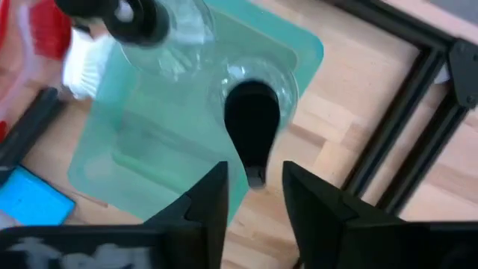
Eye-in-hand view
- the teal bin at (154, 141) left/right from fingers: 0.122 meters to the left
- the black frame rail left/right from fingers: 0.216 meters to the right
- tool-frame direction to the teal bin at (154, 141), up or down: down
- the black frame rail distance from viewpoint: 0.266 meters
